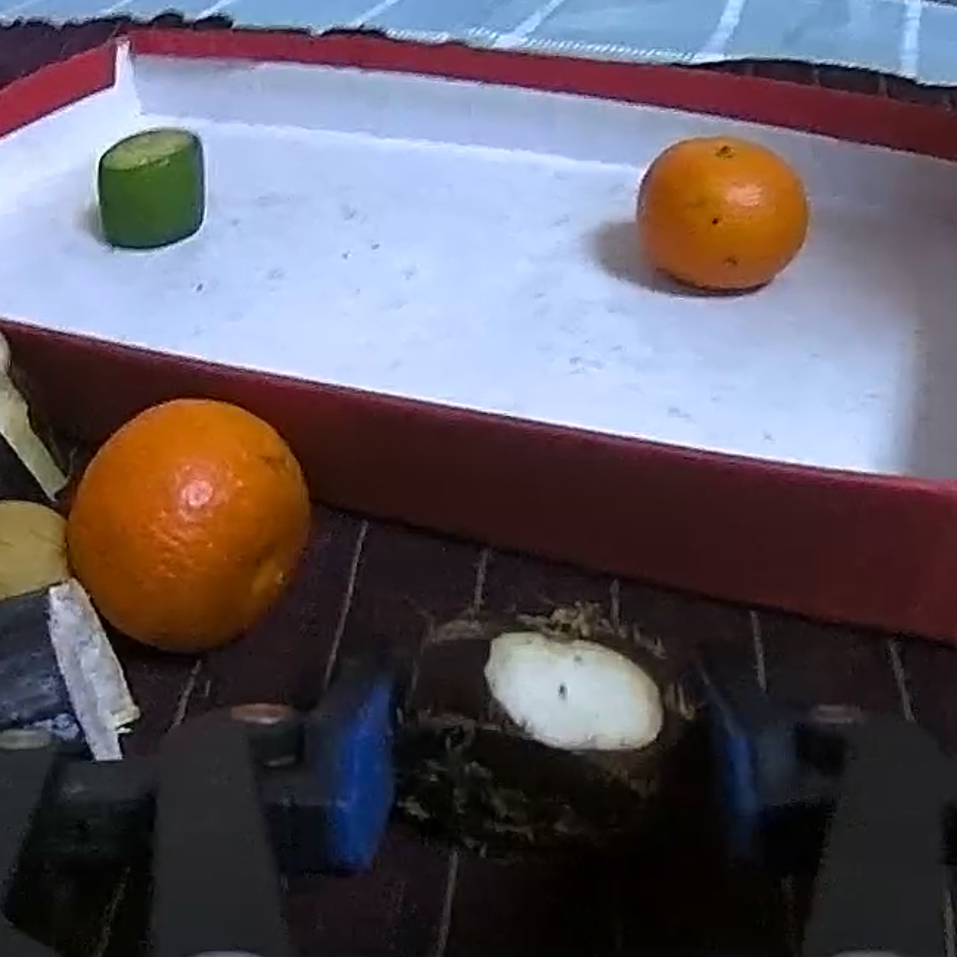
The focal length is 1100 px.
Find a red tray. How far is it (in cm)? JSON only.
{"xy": [438, 475], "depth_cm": 19.0}
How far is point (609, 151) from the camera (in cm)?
34.6
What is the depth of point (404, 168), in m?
0.348
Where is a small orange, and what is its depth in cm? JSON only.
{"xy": [721, 213], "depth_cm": 25.9}
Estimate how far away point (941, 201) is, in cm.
31.3
